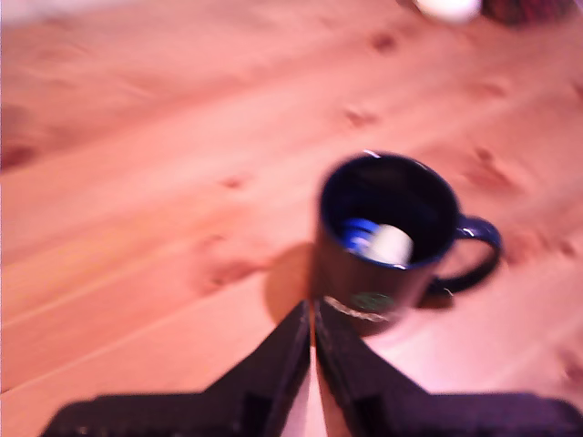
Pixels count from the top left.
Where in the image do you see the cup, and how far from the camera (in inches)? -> <339, 273>, 9.1 inches
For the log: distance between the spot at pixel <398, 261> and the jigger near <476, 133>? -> Not found
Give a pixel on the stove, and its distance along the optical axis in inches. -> No stove in this image
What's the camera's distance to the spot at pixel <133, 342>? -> About 10.8 inches
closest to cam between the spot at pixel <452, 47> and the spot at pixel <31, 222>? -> The spot at pixel <31, 222>
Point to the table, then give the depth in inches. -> <137, 182>, 13.8 inches
